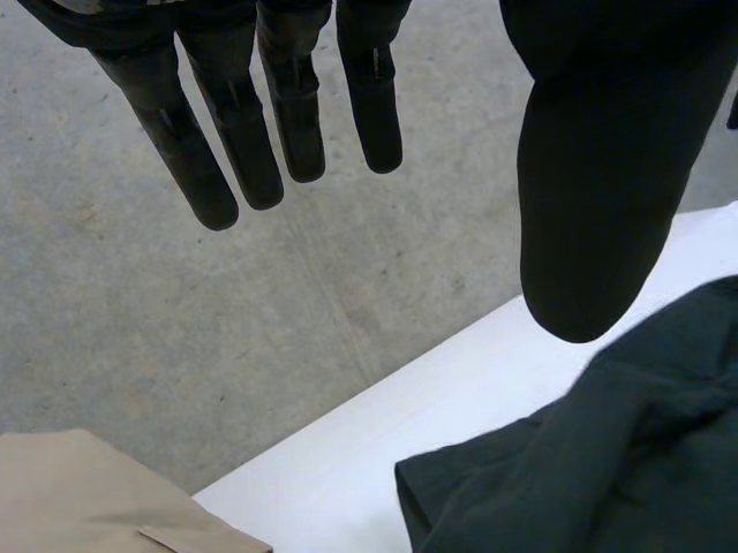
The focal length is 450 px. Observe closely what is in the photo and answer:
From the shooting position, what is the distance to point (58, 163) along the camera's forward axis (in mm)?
586

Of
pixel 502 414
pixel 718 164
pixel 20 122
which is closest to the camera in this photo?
pixel 502 414

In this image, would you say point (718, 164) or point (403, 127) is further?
point (718, 164)

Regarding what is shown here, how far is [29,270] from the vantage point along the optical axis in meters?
0.573

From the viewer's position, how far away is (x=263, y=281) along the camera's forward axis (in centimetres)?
67.3

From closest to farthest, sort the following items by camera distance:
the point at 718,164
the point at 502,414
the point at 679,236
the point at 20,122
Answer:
the point at 502,414 → the point at 20,122 → the point at 679,236 → the point at 718,164

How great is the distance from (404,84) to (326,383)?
1.661ft

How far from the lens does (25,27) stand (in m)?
0.575

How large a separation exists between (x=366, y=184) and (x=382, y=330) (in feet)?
0.775

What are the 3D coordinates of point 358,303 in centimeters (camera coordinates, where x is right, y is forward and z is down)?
(-1.9, 72.2, 3.7)

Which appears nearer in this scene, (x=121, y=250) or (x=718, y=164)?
(x=121, y=250)

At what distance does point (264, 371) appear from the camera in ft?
2.200

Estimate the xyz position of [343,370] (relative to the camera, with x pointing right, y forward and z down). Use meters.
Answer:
(-0.043, 0.712, 0.142)

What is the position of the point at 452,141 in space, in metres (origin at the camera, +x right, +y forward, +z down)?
(0.143, 0.785, -0.242)

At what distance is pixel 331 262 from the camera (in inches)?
27.91

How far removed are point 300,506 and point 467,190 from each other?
56.5 centimetres

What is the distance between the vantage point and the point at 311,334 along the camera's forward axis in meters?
0.696

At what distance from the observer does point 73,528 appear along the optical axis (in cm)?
29.0

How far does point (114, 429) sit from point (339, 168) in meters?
0.492

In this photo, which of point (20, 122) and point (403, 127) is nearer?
point (20, 122)

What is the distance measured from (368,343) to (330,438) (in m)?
0.175

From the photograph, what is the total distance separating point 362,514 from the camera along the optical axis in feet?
1.340

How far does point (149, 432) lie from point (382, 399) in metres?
0.324
